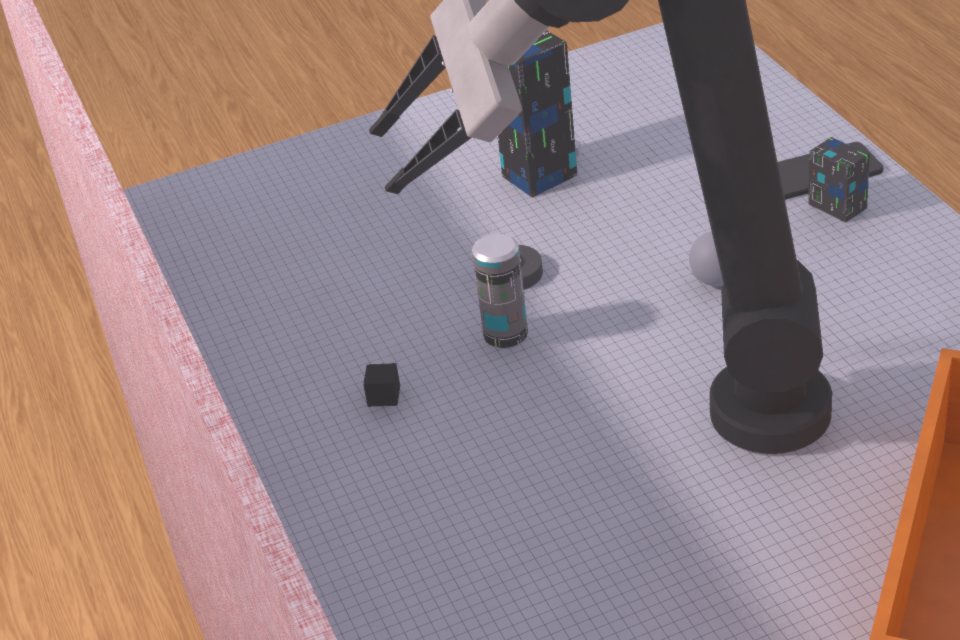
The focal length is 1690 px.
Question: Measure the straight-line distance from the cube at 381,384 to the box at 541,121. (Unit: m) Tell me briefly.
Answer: Estimated: 0.46 m.

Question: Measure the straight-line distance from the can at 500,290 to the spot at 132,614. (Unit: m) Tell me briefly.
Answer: Estimated: 1.15 m.

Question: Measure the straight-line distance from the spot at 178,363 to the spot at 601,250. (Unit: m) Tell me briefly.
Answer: Estimated: 0.87 m.

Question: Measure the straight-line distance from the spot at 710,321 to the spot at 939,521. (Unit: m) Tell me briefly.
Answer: Estimated: 0.40 m.

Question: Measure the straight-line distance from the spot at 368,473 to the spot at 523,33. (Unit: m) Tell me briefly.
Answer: Estimated: 0.55 m.

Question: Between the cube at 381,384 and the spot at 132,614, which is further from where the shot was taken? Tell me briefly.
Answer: The spot at 132,614 sits farther back.

